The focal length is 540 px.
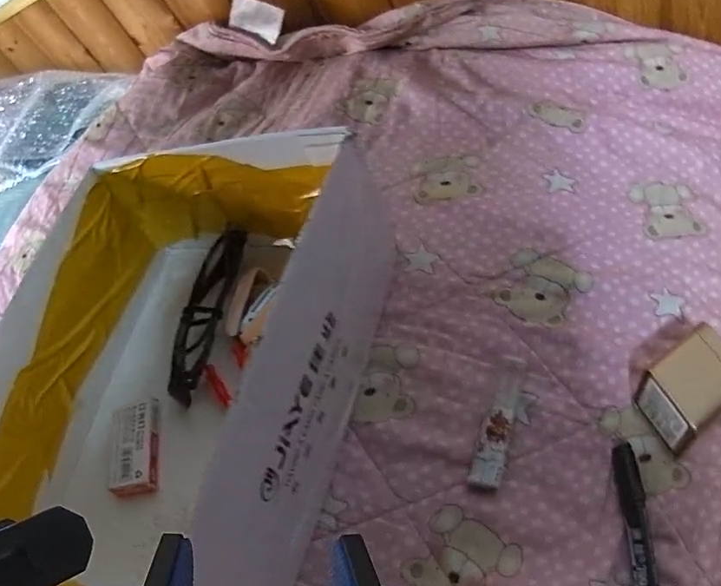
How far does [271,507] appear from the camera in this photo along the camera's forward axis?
0.243 metres

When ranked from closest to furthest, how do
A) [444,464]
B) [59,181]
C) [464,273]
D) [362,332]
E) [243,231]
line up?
[444,464], [362,332], [464,273], [243,231], [59,181]

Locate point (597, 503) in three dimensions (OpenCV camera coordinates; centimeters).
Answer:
(13.6, 10.6, 25.9)

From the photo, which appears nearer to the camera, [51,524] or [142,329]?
[51,524]

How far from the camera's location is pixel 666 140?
37.2cm

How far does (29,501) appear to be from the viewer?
32.3cm

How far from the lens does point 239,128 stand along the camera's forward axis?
55.1cm

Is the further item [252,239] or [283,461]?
[252,239]

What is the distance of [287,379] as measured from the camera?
0.250m

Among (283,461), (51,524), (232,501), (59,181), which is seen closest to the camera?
(51,524)

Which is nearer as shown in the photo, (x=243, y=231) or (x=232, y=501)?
(x=232, y=501)

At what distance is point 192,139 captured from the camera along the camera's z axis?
1.793 ft

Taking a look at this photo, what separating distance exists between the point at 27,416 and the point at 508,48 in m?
0.533

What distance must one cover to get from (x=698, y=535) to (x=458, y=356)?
0.185 meters

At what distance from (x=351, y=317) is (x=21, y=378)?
0.789 ft

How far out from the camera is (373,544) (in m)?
0.280

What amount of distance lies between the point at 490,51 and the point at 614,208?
216mm

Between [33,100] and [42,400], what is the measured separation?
0.543 meters

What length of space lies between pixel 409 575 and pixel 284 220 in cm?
25.9

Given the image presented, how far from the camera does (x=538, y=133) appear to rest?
1.369 ft

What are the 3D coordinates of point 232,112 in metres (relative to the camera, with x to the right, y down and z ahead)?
(-0.131, -0.203, 0.556)

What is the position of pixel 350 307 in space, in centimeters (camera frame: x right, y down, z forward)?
(-0.6, 0.8, 30.8)

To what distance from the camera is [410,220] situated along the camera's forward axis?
1.345 feet
